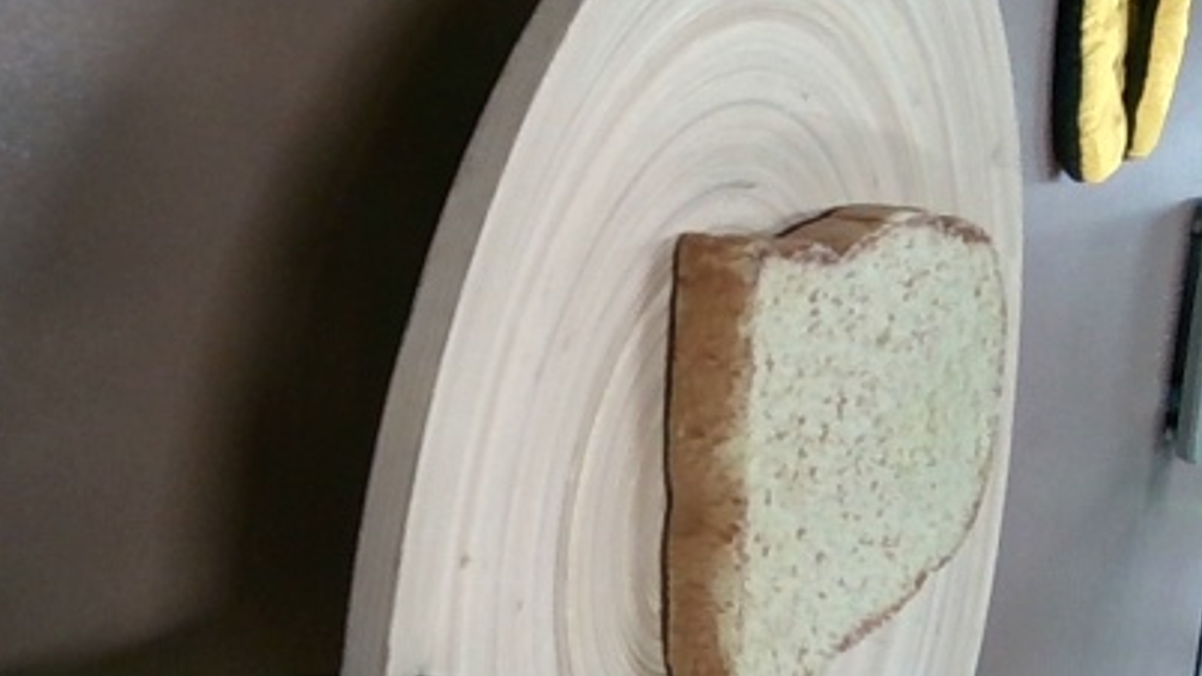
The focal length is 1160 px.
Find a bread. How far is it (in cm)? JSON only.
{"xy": [838, 348], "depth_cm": 26.3}
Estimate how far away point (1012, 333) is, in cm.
35.2
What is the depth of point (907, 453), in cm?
29.9
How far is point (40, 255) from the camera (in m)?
0.15
